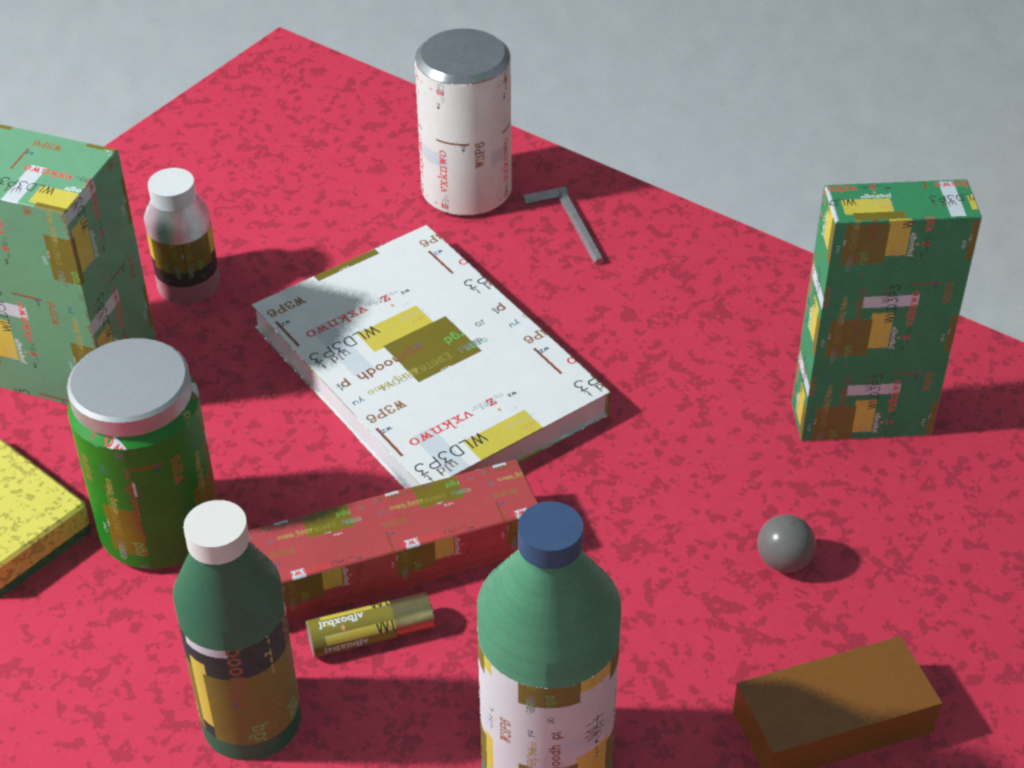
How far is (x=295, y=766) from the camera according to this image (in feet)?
3.07

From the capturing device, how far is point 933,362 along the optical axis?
1.06 m

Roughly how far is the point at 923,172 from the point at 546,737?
73.86 inches

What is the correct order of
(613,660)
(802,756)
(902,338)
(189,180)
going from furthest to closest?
(189,180) → (902,338) → (802,756) → (613,660)

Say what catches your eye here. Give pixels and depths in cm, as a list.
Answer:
- hex key (572, 216): 126.0 cm

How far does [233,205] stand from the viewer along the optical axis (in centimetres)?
128.1

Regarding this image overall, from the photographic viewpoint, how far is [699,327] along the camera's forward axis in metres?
1.18

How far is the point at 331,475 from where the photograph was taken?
108.8cm

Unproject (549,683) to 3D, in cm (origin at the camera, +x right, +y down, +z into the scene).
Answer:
(1.8, 14.2, 83.1)

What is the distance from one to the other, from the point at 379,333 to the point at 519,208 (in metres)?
0.18

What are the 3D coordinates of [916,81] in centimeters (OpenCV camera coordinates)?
(63.4, -47.4, 274.2)

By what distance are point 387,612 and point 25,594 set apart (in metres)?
0.22

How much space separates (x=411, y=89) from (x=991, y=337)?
49.6 centimetres

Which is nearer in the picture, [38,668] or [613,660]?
[613,660]

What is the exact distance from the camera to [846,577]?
1028 mm

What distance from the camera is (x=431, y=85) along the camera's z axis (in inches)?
47.03

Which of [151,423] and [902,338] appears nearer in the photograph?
[151,423]

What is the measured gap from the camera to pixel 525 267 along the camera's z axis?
122.9 cm
